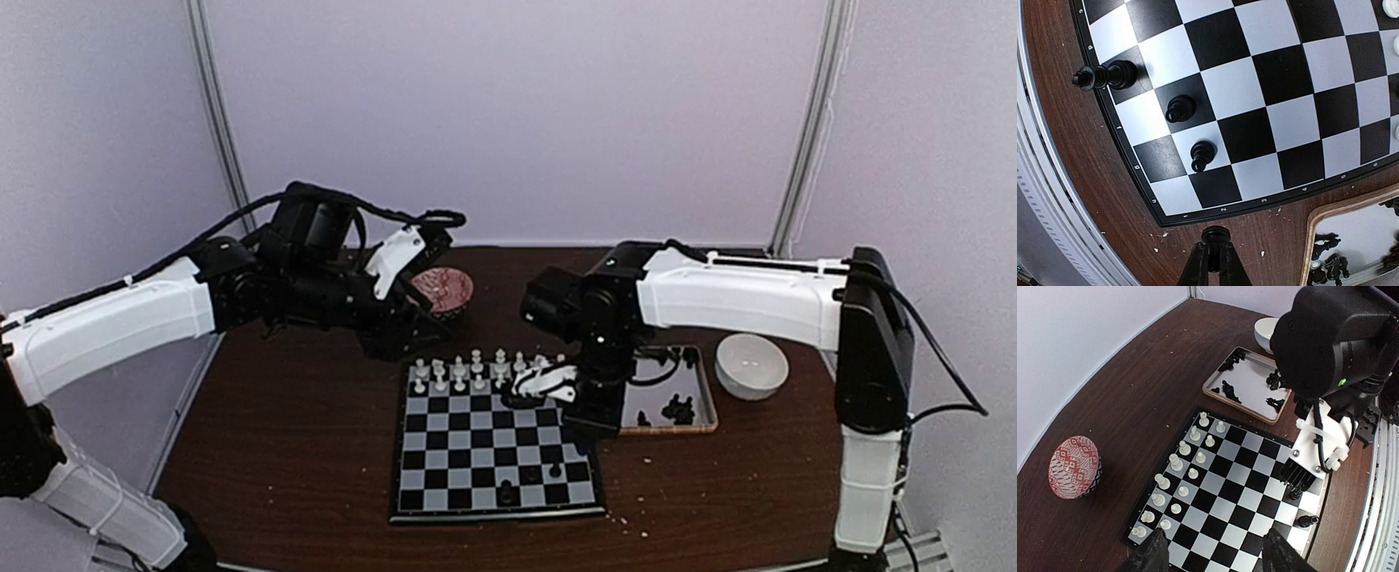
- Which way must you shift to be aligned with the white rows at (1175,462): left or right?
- Left.
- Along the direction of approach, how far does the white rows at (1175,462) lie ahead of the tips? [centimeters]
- 19 cm.
